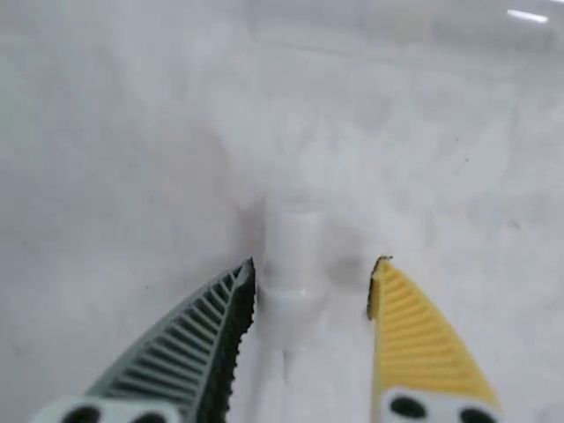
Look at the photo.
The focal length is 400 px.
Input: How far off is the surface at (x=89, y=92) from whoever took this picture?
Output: 12.1 cm.
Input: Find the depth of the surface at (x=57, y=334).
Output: 14.1 cm.
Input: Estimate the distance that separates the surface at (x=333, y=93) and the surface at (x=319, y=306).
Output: 6.4 cm.
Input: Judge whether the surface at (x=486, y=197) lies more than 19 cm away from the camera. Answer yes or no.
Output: No.
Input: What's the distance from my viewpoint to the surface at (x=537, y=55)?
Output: 11.4 cm.
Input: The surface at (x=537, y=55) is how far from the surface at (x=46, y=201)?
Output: 15.6 cm.
